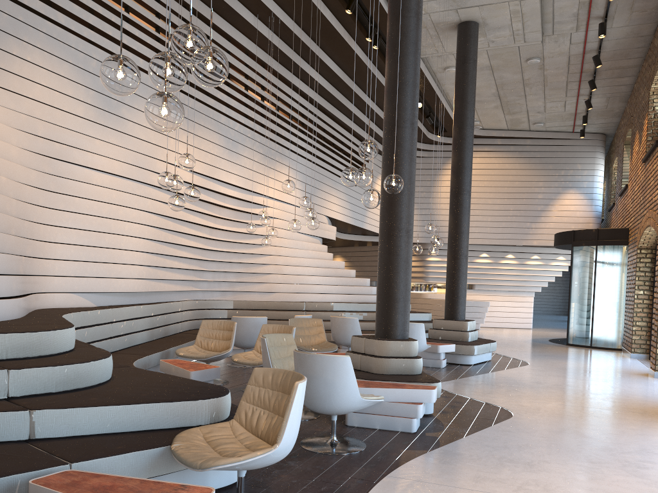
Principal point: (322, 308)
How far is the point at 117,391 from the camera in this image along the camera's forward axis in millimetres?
3557

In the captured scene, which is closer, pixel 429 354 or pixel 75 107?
pixel 75 107

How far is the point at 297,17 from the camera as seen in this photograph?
9.56 meters

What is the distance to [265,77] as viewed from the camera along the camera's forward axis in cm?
1045

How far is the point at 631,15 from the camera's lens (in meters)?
9.85

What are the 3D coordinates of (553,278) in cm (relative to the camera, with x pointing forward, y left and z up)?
(1894, -773, 96)

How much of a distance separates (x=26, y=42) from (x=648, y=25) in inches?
402

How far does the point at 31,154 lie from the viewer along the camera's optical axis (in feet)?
18.9

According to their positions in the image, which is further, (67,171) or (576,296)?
(576,296)

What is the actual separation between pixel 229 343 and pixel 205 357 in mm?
443

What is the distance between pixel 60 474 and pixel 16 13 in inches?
199

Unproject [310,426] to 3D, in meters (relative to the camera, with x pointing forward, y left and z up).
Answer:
(5.08, 0.11, -1.07)

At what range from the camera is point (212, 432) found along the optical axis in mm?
3290

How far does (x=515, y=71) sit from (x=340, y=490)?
11.8m

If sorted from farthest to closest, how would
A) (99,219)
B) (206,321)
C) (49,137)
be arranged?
1. (206,321)
2. (99,219)
3. (49,137)

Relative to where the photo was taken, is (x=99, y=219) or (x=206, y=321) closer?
(x=99, y=219)

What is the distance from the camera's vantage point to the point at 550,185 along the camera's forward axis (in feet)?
57.1

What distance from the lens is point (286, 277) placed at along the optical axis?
1118cm

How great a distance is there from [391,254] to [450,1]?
570 centimetres

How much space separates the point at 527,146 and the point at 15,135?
15.4 m

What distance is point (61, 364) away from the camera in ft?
11.3

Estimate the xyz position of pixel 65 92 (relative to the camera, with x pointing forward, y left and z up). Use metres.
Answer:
(6.16, 2.80, 2.35)

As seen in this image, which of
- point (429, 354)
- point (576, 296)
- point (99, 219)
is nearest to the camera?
point (99, 219)
